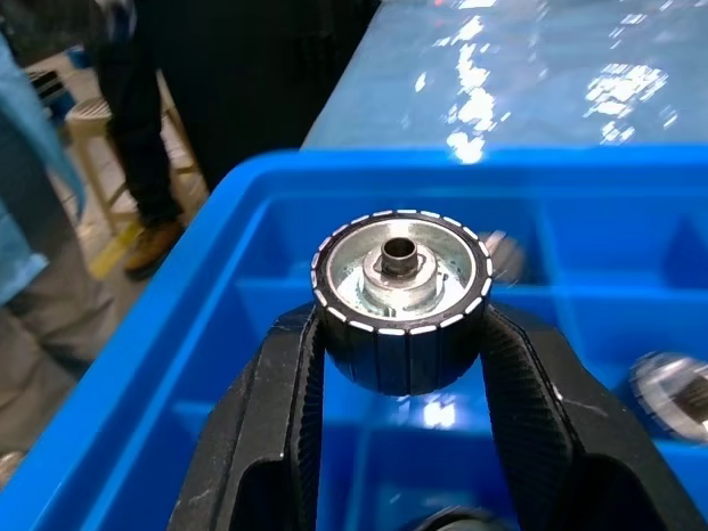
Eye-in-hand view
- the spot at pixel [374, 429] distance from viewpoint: 11.7 cm
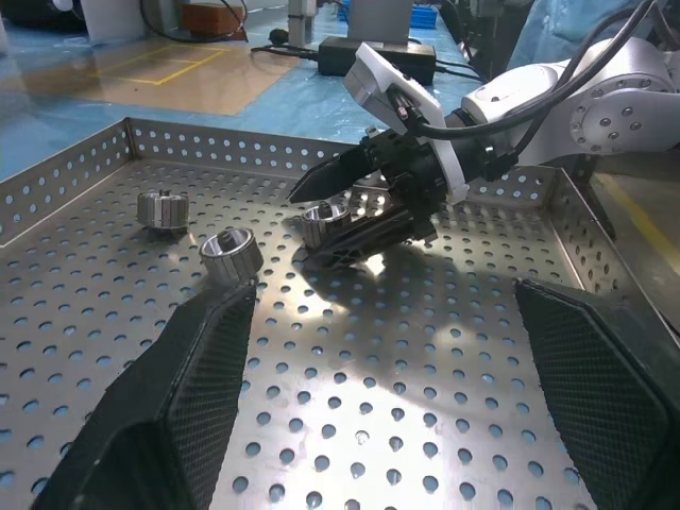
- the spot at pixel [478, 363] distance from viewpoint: 21.6 cm
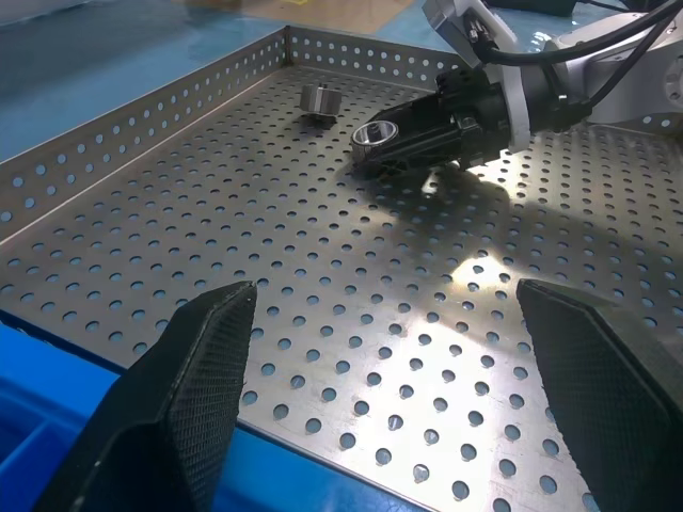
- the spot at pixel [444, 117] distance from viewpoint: 27.0 cm
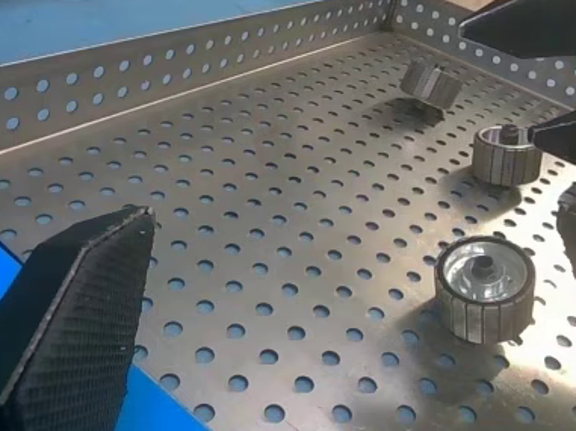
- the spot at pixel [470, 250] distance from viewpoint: 22.1 cm
